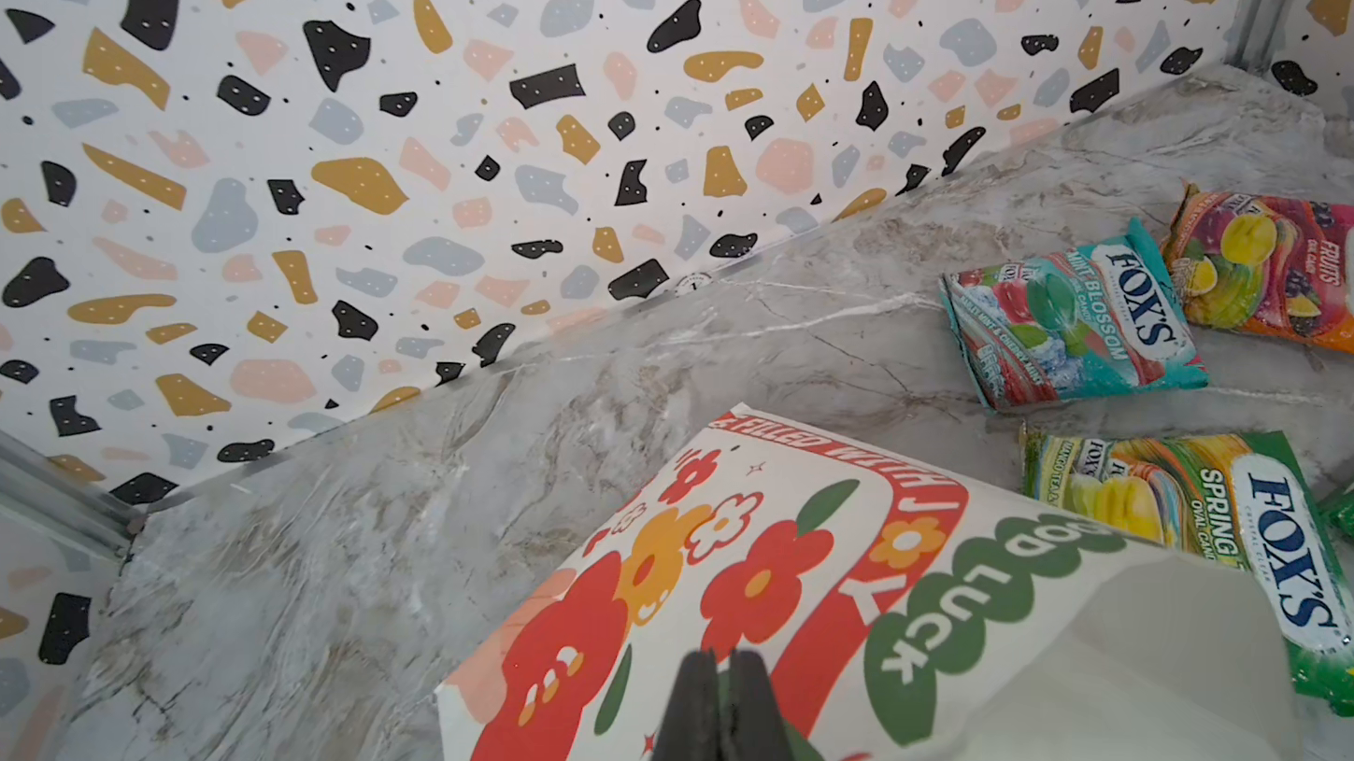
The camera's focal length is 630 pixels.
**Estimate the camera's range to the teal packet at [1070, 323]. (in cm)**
Its depth is about 42.6 cm.

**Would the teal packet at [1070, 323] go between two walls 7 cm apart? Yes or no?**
No.

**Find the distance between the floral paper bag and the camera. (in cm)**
13.9 cm.

